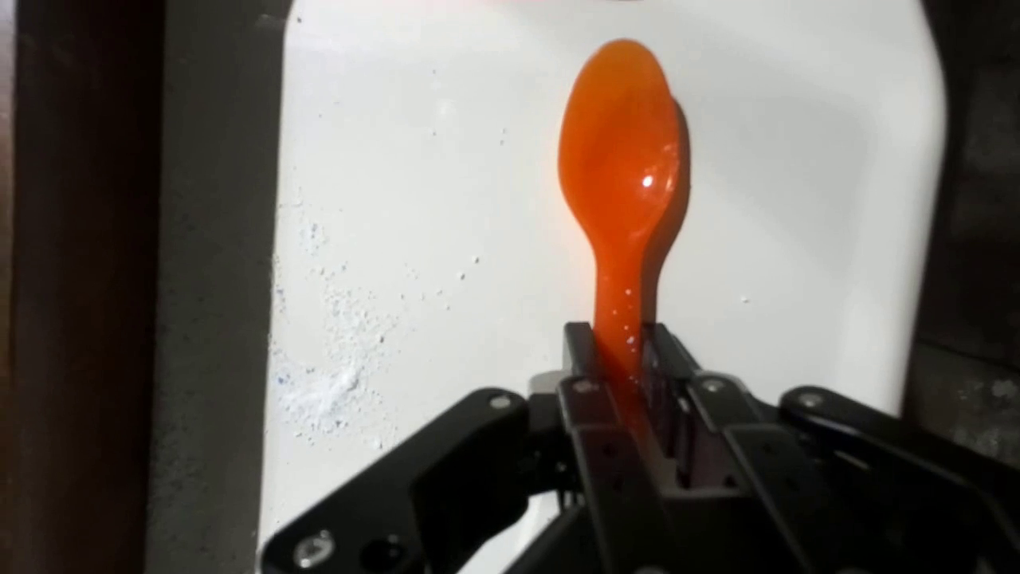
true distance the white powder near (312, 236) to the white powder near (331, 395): 1.9 inches
